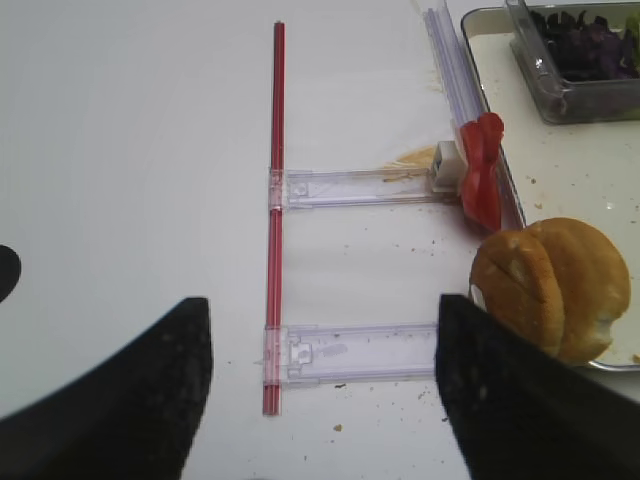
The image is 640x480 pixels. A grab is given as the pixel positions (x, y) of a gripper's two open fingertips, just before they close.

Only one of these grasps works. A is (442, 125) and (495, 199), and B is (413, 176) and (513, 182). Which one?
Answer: B

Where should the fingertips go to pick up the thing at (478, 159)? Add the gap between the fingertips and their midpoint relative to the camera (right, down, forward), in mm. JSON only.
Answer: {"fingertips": [[422, 176], [506, 180]], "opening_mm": 62, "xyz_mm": [109, -29, 373]}

